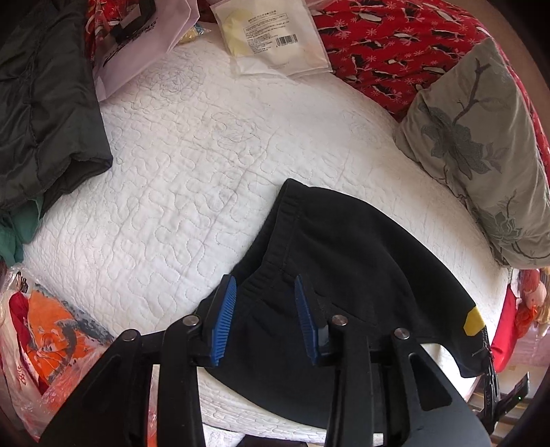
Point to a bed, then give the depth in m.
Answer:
192,192, 0.222 m
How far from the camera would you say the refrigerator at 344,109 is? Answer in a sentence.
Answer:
I can't spot any refrigerator.
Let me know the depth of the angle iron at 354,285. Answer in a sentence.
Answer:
I can't find the angle iron in this picture.
